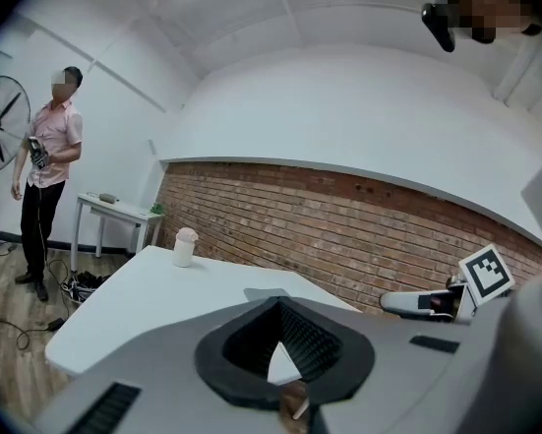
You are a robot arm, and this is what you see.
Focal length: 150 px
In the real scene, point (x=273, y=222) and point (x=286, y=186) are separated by 27.5 cm, point to point.
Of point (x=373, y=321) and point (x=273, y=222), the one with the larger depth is point (x=273, y=222).
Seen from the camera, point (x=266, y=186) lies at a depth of 111.1 cm.
